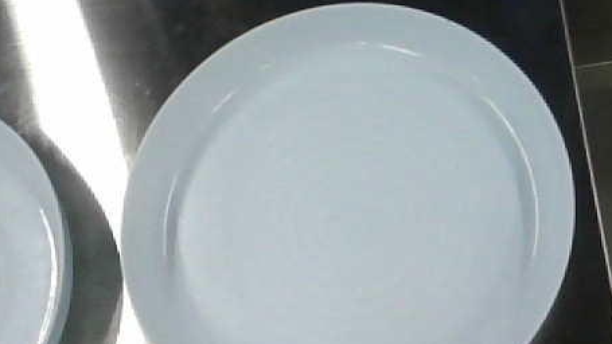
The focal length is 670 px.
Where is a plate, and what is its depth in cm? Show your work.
Position in the image: (349, 208)
Edge pixels: (123, 257), (570, 178)
Apparent span = √((570 − 123)² + (257 − 178)²) = 454 px
Physical span ≈ 18.5 cm
Depth = focal length × physical span ÷ apparent span = 670 × 18.5 ÷ 454 = 27.3 cm
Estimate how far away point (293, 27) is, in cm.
29.9
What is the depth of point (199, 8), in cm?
33.4
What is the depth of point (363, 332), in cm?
26.9
